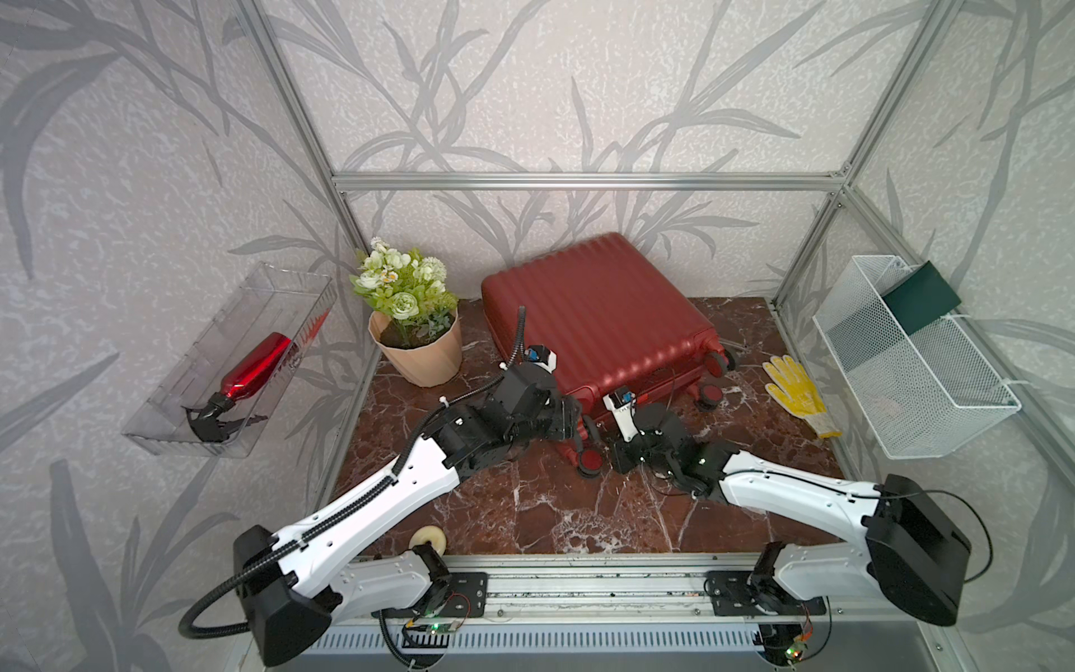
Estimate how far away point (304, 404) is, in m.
0.90
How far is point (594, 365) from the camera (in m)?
0.79
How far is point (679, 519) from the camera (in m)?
0.84
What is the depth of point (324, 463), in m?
0.96
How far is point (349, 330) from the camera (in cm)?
108.0
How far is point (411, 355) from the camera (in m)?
0.91
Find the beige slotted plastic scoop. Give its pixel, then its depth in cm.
(730, 326), 117.8 cm
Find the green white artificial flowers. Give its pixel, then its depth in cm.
(420, 306), 86.2 cm
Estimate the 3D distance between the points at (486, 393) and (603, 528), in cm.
45.7
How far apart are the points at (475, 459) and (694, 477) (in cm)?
32.8
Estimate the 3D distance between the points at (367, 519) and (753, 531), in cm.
73.5
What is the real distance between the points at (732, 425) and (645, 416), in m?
0.43
